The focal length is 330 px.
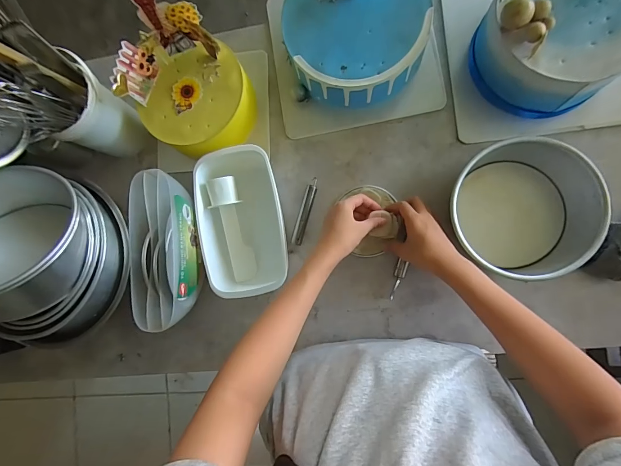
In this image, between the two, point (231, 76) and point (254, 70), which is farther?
point (254, 70)

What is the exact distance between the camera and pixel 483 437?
9.86 inches

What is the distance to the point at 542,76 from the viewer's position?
1.388 ft

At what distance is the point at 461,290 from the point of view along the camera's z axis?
397mm

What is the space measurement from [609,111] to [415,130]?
277 mm

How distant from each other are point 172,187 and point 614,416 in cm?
53.2

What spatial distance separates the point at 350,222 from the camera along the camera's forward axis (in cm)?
45.4

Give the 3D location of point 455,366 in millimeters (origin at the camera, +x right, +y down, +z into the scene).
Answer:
(144, 133, 328)

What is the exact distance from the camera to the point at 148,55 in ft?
1.628

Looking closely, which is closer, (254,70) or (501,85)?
(501,85)

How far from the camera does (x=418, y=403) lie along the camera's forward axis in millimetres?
257

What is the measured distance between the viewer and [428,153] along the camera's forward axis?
53.3 centimetres

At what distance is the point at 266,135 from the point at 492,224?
1.326 ft

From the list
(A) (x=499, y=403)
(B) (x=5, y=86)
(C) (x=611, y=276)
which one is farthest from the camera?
(C) (x=611, y=276)

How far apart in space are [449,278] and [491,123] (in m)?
0.273

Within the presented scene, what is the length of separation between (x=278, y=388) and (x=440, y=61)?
548mm

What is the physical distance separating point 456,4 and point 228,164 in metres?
0.457

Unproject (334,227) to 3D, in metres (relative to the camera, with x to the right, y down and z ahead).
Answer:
(0.032, -0.007, 0.452)

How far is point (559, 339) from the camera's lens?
1.030 ft

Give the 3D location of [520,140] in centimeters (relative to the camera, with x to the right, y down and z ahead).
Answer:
(28.8, -12.7, 45.2)

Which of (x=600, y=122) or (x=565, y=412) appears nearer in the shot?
(x=565, y=412)

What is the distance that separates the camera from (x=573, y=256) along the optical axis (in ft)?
1.413

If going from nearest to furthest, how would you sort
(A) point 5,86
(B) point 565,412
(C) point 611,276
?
1. (B) point 565,412
2. (A) point 5,86
3. (C) point 611,276
